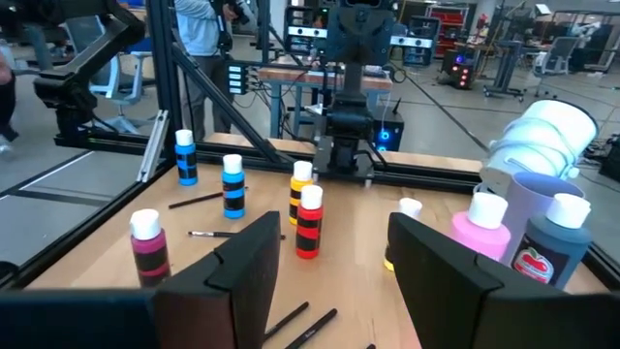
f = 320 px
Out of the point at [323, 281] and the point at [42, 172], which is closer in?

the point at [323, 281]

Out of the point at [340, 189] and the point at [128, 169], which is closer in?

the point at [340, 189]

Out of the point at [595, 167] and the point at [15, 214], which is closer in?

the point at [15, 214]

